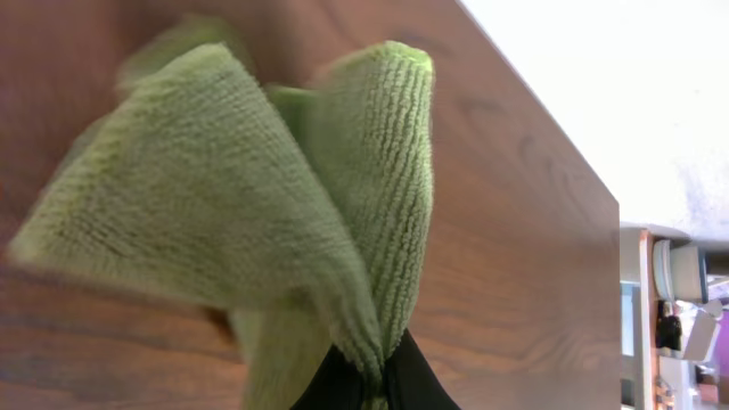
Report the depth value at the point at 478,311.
around 357 mm
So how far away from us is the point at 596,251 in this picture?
around 684 mm
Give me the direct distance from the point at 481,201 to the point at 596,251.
around 451 mm
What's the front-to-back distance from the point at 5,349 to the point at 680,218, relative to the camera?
around 828 mm
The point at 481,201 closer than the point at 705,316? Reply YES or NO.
YES
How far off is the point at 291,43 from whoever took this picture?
around 216 mm
